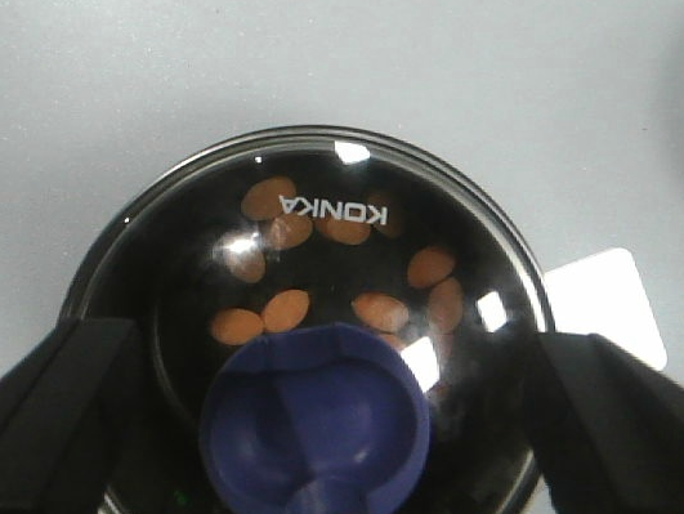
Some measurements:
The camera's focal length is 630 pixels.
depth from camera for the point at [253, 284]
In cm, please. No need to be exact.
About 30 centimetres.

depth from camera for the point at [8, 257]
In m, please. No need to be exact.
About 0.30 metres.

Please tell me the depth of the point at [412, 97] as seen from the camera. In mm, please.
About 302 millimetres.

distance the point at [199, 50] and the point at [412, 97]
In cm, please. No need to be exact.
About 10 centimetres.

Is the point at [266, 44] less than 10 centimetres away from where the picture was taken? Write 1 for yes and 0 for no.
0

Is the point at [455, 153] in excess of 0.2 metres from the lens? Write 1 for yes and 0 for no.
1

